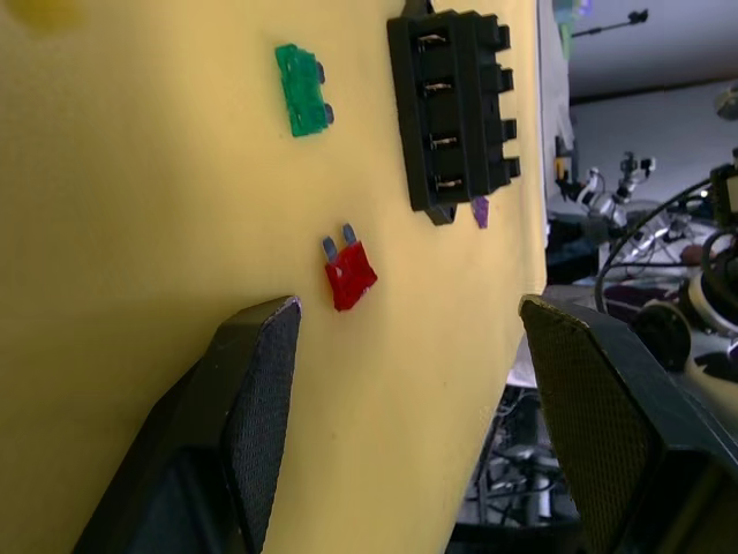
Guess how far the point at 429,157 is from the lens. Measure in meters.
About 0.168 meters.

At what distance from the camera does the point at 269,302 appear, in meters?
About 0.092 meters.

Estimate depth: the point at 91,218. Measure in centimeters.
About 6.5 centimeters.

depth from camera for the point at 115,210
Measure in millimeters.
About 68 millimeters.

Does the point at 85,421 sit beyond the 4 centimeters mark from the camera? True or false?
True.

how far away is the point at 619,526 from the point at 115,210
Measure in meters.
About 0.087 meters.

